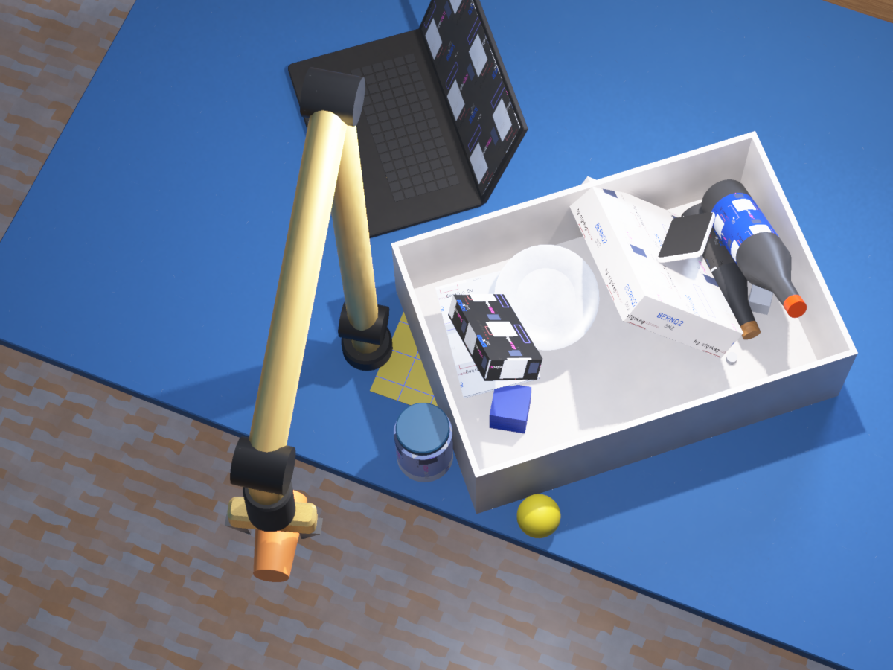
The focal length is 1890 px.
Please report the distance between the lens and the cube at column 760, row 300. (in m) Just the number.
3.00
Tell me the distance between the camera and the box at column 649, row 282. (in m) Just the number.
2.79
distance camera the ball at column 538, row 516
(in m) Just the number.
2.83
